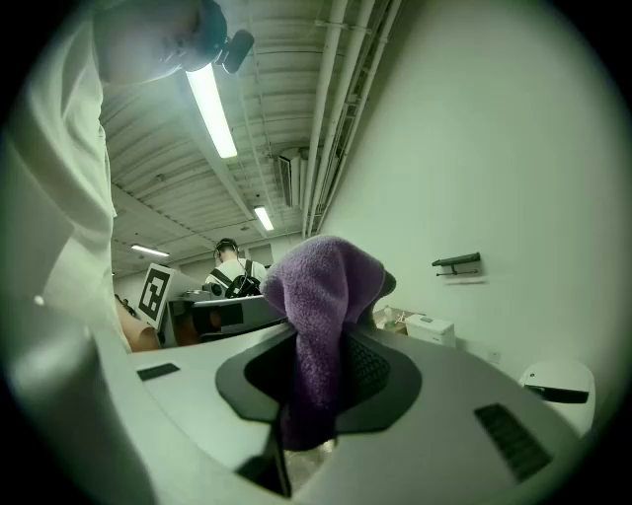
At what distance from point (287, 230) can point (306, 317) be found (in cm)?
419.1

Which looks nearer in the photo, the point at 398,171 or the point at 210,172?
the point at 398,171

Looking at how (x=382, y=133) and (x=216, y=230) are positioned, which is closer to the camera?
(x=382, y=133)

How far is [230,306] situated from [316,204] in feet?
9.116

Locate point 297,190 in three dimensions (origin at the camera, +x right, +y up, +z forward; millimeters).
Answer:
(-340, 1008, 2361)

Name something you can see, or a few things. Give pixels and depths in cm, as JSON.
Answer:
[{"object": "purple microfibre cloth", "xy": [321, 317], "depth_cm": 8.5}]

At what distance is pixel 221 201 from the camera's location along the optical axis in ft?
7.791

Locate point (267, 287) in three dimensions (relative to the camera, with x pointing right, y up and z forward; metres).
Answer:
(-0.036, -0.025, 0.100)

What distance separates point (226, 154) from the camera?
1.181 metres

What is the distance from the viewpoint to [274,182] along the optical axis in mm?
2346

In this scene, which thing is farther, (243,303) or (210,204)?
(210,204)

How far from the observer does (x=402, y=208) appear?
109.9 cm

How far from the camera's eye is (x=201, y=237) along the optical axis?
3270mm

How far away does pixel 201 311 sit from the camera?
11.2 cm

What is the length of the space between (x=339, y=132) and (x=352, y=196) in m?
0.816

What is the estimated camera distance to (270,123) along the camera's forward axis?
132.9 centimetres

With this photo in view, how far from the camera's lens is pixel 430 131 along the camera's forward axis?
638 mm

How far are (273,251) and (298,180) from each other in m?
2.495
